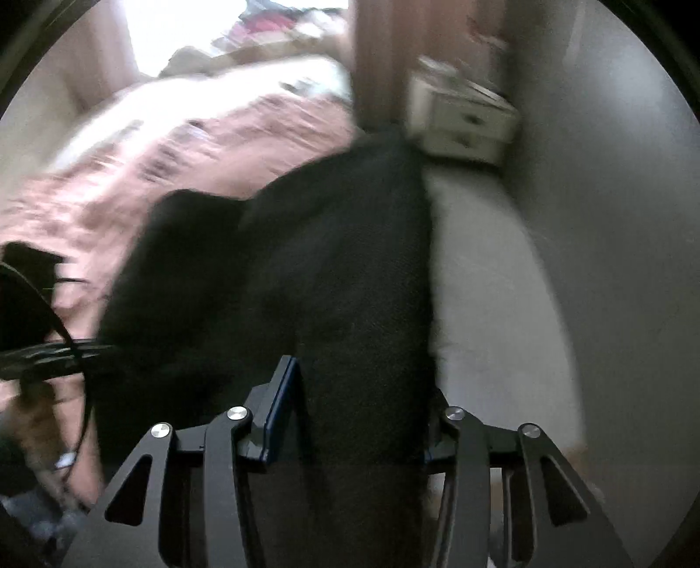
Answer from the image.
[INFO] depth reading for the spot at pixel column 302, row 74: 29 in
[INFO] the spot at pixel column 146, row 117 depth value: 25 in
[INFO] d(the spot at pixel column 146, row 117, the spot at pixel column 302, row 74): 23 in
